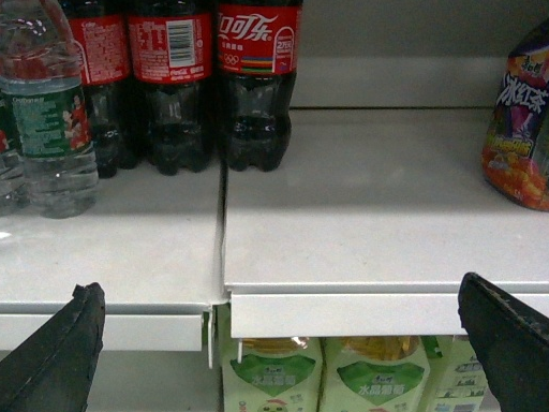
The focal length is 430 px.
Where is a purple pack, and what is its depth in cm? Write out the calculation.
Location: (530, 121)
Opposite edges: (527, 37), (527, 207)
Size in the image = 207 - 37 = 170 px
True size ≈ 14.7 cm
Depth = focal length * true size / size in the image = 430 * 14.7 / 170 = 37.2 cm
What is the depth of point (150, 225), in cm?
37.4
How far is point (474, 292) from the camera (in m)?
0.093
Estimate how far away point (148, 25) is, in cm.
37.3
